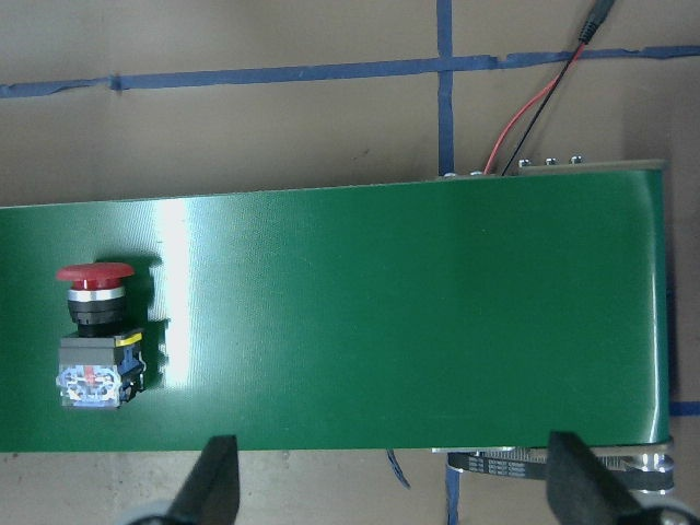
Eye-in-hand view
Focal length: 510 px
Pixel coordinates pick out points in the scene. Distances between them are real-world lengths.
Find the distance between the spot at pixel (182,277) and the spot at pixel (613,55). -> roughly 31.5 cm
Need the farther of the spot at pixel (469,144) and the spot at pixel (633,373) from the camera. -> Farther: the spot at pixel (469,144)
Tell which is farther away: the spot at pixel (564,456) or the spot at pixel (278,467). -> I'd go with the spot at pixel (278,467).
